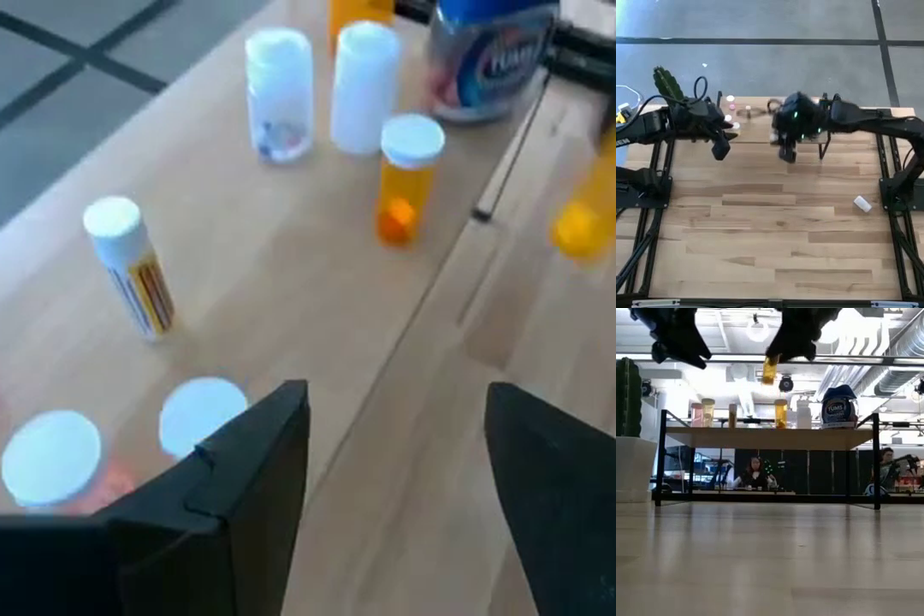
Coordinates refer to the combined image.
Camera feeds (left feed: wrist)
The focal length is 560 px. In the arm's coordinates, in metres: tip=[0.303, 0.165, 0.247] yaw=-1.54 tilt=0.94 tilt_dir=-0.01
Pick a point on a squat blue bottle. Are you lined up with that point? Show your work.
Squat blue bottle: at (486, 56)
Where the gripper would land, going straight down: (351, 592)
Offset right in the image ≈ 0.062 m
Offset up in the image ≈ 0.228 m
Image right, in the arm's axes = (cos(yaw), sin(yaw)) = (cos(-1.54), sin(-1.54)) = (0.031, -1.000)
Image up, in the arm's axes = (-sin(yaw), cos(yaw)) = (1.000, 0.031)
Move = offset right · image right + offset up · image up = 0.062 · (0.031, -1.000) + 0.228 · (1.000, 0.031) = (0.230, -0.055) m
Target = tip + move = (0.303, 0.165) + (0.230, -0.055) = (0.533, 0.110) m
Length of the move = √(0.230² + (-0.055)²) = 0.236 m
Lined up (within 0.02 m)? 0.236 ≥ 0.02, so no
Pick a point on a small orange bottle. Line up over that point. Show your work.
Small orange bottle: at (402, 174)
Where the gripper would land, going straight down: (351, 592)
Offset right in the image ≈ 0.013 m
Offset up in the image ≈ 0.140 m
Image right, in the arm's axes = (cos(yaw), sin(yaw)) = (cos(-1.54), sin(-1.54)) = (0.031, -1.000)
Image up, in the arm's axes = (-sin(yaw), cos(yaw)) = (1.000, 0.031)
Move = offset right · image right + offset up · image up = 0.013 · (0.031, -1.000) + 0.140 · (1.000, 0.031) = (0.140, -0.009) m
Target = tip + move = (0.303, 0.165) + (0.140, -0.009) = (0.443, 0.156) m
Length of the move = √(0.140² + (-0.009)²) = 0.140 m
Already lined up (within 0.02 m)? 0.140 ≥ 0.02, so no
